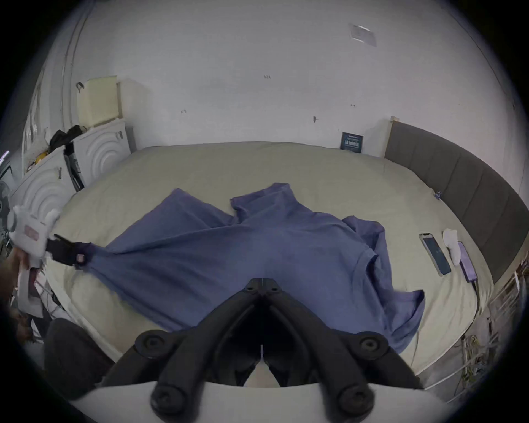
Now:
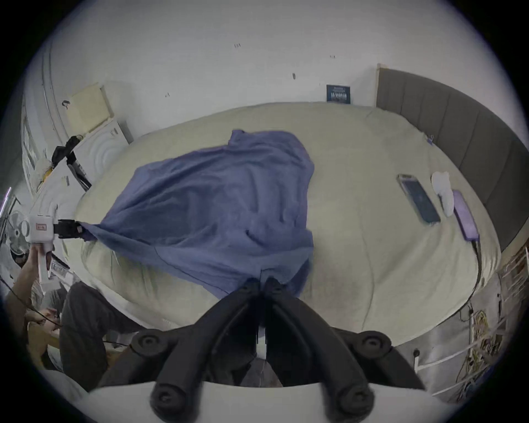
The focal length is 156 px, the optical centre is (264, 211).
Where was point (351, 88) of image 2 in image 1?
[364, 138]
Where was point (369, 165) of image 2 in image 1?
[401, 226]
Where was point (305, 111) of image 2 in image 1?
[328, 159]
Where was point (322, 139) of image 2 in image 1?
[357, 195]
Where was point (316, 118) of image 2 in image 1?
[342, 169]
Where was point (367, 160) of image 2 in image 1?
[397, 220]
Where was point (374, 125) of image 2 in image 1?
[393, 181]
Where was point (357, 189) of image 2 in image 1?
[397, 251]
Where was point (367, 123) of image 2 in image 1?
[387, 178]
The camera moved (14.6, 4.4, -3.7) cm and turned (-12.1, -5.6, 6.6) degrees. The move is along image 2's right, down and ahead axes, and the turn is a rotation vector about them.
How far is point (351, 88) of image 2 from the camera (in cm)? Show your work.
Same point in image 1: (364, 138)
Lens distortion: too large to triangulate
Depth ~ 75.5 cm
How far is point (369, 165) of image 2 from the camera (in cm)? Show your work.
Same point in image 1: (401, 226)
Lens distortion: too large to triangulate
Depth ~ 31.9 cm
